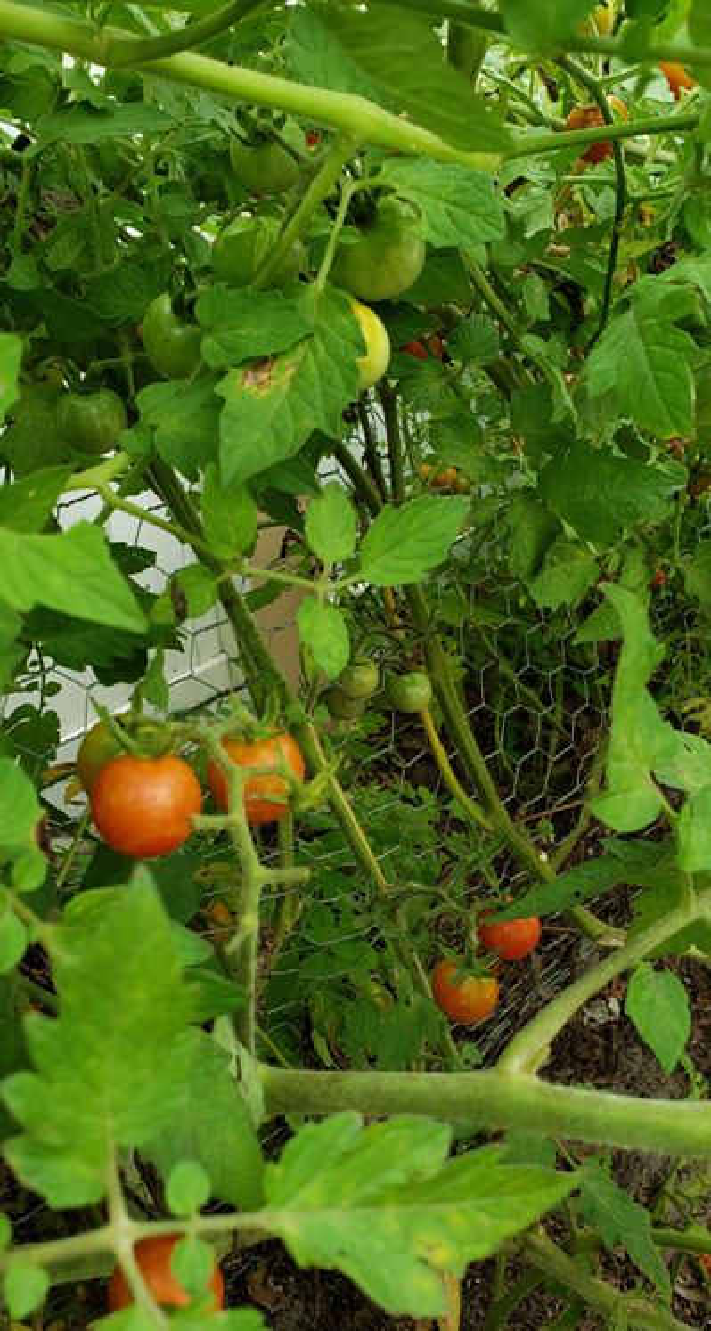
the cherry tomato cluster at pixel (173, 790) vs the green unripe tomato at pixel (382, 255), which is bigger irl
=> my pick is the cherry tomato cluster
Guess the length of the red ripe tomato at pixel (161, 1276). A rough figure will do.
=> It measures roughly 1 inch.
